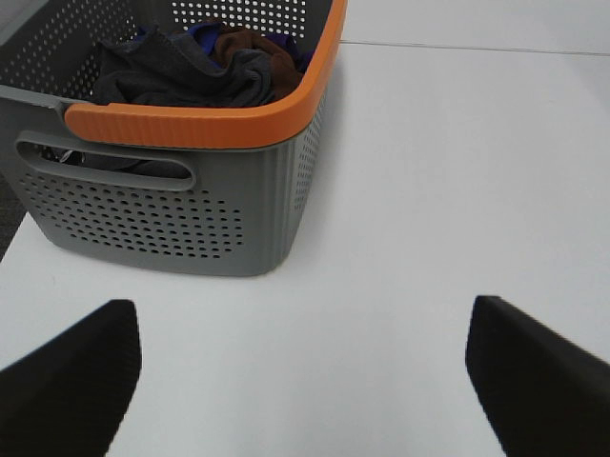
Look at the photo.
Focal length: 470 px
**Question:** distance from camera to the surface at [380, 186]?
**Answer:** 51.0 cm

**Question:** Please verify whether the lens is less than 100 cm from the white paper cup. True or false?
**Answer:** White paper cup not found

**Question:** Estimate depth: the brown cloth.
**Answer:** 48.6 cm

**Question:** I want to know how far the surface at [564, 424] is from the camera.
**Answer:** 8.2 cm

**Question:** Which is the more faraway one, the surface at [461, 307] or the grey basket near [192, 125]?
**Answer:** The surface at [461, 307]

